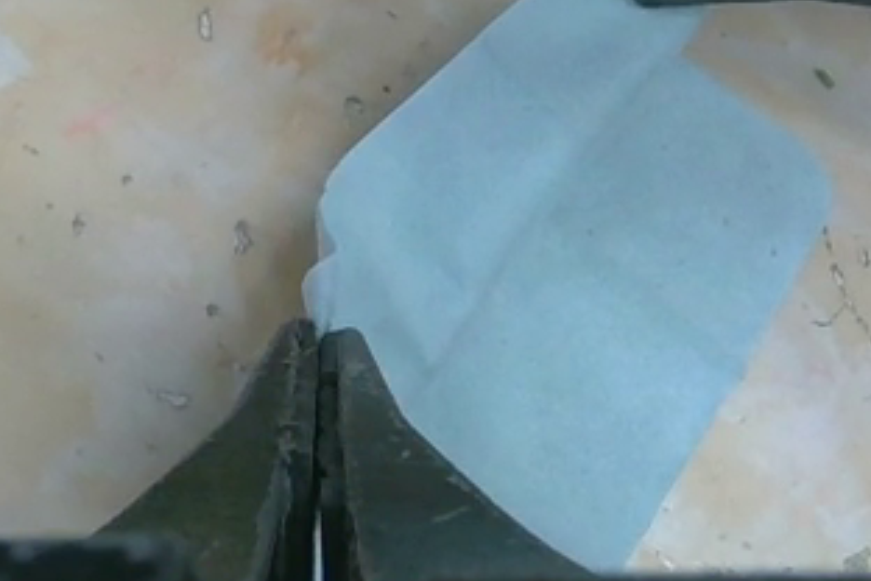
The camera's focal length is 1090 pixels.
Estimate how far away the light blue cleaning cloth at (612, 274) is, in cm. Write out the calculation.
Actual span ≈ 7.9 cm
Opposite edges: (425, 87), (727, 389)
Span in pixels = √((727 - 425)² + (389 - 87)²) = 427 px
Distance from the camera = focal length × actual span / span in pixels = 1090 × 7.9 / 427 = 20.2 cm
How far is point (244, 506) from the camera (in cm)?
8.6
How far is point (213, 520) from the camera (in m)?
0.083
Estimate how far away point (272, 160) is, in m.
0.200
